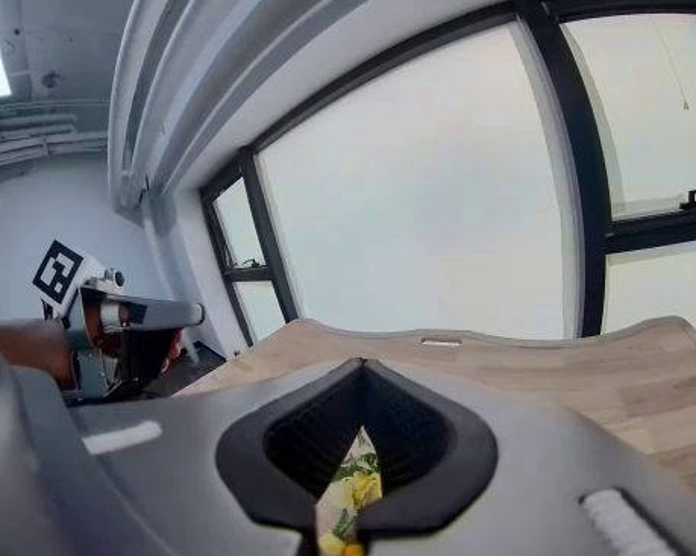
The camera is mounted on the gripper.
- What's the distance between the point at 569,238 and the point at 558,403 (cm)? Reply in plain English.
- distance from the point at 569,238 to the point at 558,403 is roughly 62.1 centimetres
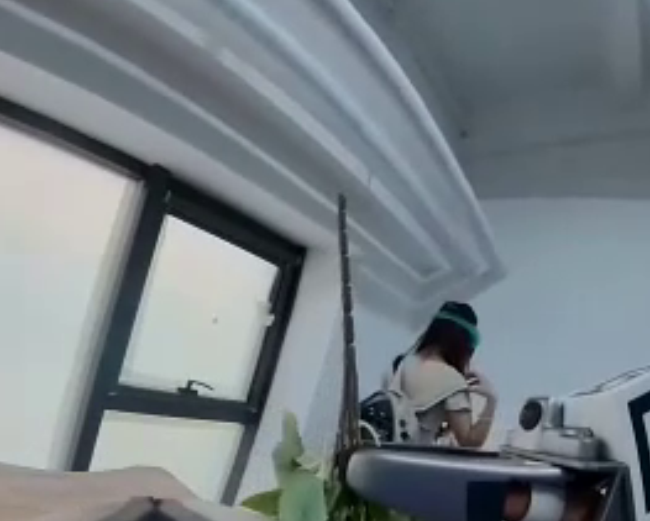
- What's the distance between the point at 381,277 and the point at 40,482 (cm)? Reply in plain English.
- distance from the point at 381,277 to the point at 40,482 is roughly 194.6 centimetres
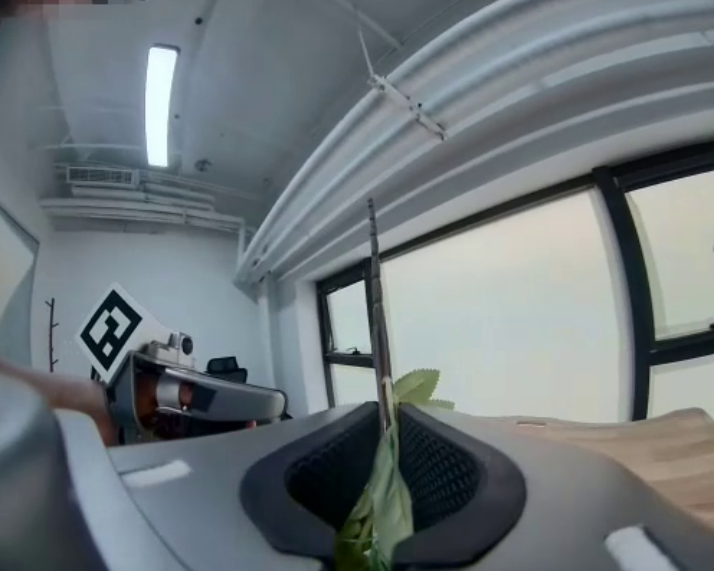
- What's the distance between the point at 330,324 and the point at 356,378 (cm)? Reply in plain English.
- distance from the point at 330,324 to the point at 356,378 is roughly 69.1 centimetres
